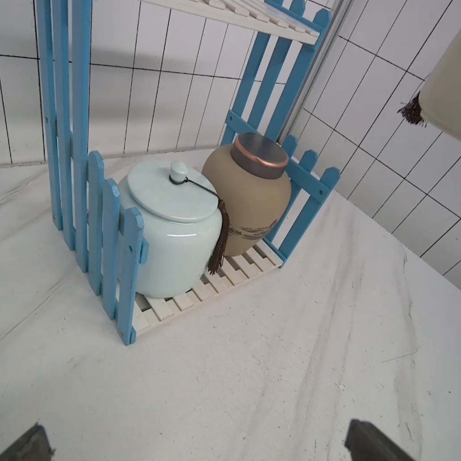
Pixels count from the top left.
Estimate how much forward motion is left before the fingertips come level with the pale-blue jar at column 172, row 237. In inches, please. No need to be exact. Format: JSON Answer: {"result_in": 8}
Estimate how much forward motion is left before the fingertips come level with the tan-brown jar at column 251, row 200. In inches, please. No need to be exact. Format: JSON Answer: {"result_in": 11}
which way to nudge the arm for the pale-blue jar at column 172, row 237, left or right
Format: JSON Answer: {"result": "left"}
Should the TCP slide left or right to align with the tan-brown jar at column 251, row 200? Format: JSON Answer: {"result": "right"}
